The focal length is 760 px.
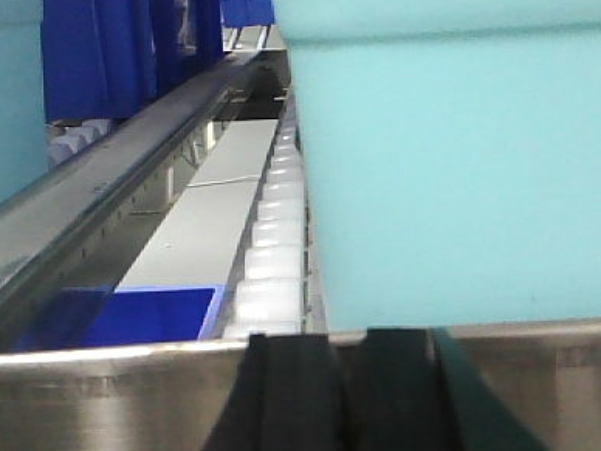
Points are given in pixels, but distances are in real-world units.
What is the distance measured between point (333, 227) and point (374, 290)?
1.01 inches

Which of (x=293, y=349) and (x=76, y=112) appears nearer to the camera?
(x=293, y=349)

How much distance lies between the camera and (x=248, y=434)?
92mm

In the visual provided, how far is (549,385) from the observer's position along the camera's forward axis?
0.201 metres

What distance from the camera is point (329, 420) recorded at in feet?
0.304

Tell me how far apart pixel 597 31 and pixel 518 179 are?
4.6 centimetres

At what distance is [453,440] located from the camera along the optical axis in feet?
0.287

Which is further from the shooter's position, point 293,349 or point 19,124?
point 19,124

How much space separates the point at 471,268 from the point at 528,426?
145 mm

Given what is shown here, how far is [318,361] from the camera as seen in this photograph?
104mm

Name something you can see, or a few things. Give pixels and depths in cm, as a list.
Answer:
- pale blue bin (575, 140): 21.5 cm
- steel divider (81, 219): 35.0 cm

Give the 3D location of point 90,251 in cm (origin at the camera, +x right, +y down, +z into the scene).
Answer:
(-9.5, 1.2, 35.5)

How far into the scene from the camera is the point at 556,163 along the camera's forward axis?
218 mm

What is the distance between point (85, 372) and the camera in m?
0.201

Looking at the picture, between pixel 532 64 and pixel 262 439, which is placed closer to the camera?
pixel 262 439

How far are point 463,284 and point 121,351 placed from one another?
0.103 meters

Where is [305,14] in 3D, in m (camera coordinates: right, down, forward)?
(0.001, -0.058, 0.207)

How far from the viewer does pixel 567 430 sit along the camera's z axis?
147 millimetres
